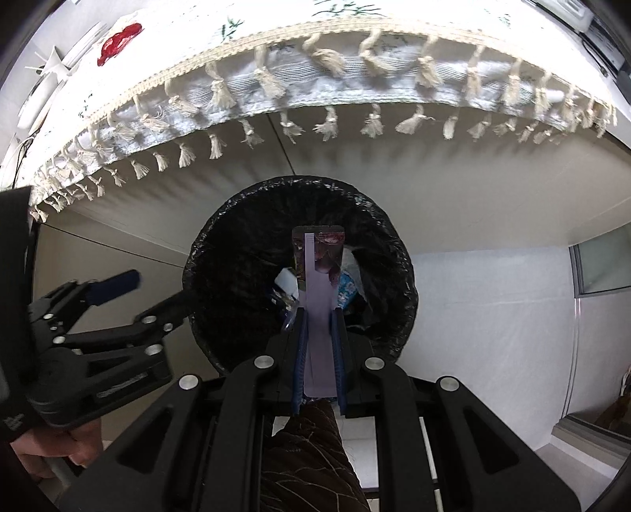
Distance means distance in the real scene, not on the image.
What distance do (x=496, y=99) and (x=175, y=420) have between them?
224 millimetres

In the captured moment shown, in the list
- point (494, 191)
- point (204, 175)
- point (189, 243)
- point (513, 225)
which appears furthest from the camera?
point (189, 243)

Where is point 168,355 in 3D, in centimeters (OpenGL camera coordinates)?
(-43.3, -28.0, -55.1)

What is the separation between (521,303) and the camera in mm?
774

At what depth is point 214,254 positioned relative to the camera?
31.6 cm

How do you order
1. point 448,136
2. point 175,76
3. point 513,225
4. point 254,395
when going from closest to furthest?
point 254,395 → point 175,76 → point 448,136 → point 513,225

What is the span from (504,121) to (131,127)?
0.291 m

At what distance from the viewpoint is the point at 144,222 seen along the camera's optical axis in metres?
0.388

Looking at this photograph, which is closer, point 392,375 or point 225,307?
point 392,375

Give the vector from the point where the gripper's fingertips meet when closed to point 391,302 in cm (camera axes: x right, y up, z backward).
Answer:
(8.2, -1.8, -14.7)

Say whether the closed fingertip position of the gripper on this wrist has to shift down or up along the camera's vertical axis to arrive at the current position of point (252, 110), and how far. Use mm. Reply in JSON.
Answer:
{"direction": "up", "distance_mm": 133}

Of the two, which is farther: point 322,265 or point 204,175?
point 204,175

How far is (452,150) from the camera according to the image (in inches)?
8.49

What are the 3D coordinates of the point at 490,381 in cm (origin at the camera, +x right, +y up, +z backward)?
(71.2, -52.5, -73.6)

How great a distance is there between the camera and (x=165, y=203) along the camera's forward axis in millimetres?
322

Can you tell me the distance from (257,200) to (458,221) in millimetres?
394

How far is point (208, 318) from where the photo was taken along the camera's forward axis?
11.95 inches

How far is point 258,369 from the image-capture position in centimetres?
7.2

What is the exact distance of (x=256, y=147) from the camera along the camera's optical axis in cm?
22.2

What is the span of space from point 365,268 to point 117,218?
47.7 centimetres

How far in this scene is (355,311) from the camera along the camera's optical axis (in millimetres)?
446

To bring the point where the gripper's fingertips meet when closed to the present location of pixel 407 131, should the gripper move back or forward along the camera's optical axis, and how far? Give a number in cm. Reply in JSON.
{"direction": "forward", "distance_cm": 2.5}

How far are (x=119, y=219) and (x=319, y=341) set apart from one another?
1.557ft

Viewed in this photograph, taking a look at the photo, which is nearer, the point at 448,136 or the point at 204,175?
the point at 448,136

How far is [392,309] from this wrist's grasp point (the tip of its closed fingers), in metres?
0.165

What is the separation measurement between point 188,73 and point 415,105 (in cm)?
14.7

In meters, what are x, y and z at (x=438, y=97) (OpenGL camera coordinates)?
(0.075, 0.103, -0.118)
